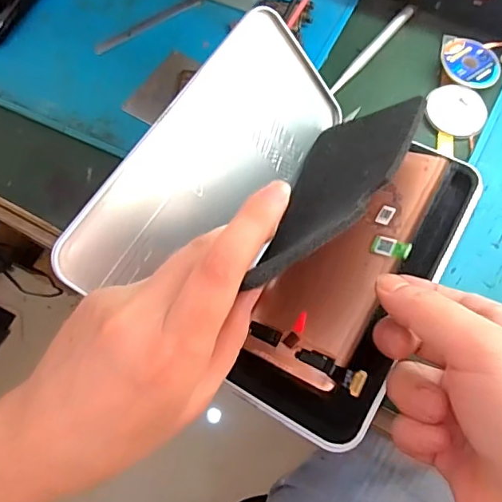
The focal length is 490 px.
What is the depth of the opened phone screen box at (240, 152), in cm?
27.3
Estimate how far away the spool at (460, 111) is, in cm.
35.0
